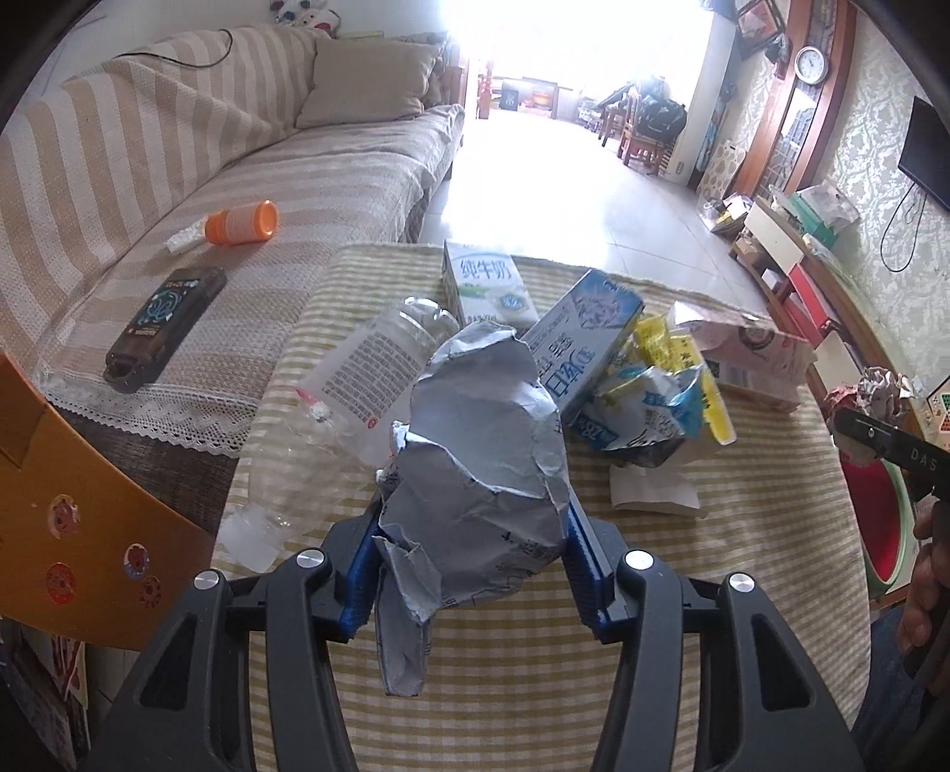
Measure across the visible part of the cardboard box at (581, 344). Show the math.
Real size ≈ 5.0 cm
Edges: (541, 318), (608, 362)
Size in pixels = √((608 − 541)² + (362 − 318)²) = 80 px
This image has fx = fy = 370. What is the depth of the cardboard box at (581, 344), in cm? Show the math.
Distance from the camera = focal length × real size ÷ size in pixels = 370 × 5.0 ÷ 80 = 23.1 cm
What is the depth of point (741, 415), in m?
0.261
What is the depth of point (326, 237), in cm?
44.5
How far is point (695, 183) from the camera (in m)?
2.222
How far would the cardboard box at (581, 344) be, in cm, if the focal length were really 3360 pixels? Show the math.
Distance from the camera = focal length × real size ÷ size in pixels = 3360 × 5.0 ÷ 80 = 210.0 cm
